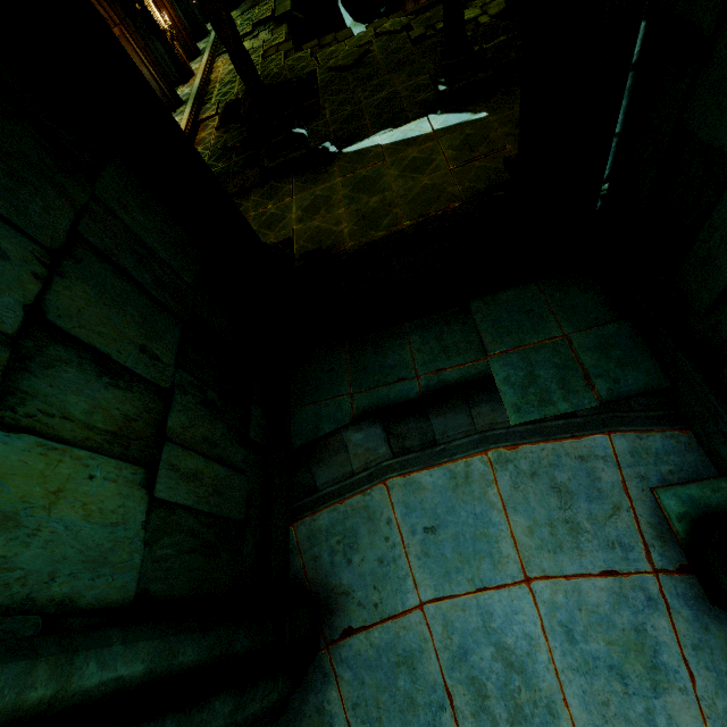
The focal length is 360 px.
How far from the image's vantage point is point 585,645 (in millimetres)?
2592

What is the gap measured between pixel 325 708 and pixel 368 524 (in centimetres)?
138

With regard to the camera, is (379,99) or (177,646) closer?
(177,646)

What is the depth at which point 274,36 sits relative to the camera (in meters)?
17.4

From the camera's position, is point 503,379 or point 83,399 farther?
point 503,379

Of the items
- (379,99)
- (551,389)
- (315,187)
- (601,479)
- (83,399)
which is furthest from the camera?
(379,99)

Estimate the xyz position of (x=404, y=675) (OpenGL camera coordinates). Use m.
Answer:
(0.32, -2.43, -2.83)

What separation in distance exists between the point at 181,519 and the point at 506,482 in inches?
106

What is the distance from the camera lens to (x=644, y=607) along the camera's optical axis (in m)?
2.59

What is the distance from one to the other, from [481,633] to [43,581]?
9.40 ft

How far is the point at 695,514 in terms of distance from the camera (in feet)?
8.92

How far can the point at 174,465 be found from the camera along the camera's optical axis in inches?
107

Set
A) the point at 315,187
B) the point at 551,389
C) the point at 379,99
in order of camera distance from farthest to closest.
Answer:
1. the point at 379,99
2. the point at 315,187
3. the point at 551,389

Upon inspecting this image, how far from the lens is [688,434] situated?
302 cm

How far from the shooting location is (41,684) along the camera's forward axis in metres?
1.40

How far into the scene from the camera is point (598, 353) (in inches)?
139

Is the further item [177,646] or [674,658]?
[674,658]

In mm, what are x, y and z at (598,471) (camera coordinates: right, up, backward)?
(1994, -922, -3090)

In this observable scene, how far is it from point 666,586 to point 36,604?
3.84 m

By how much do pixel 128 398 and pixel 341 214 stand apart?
598 cm

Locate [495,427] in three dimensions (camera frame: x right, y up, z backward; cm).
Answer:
(129, -63, -354)

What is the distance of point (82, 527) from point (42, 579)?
0.28 meters
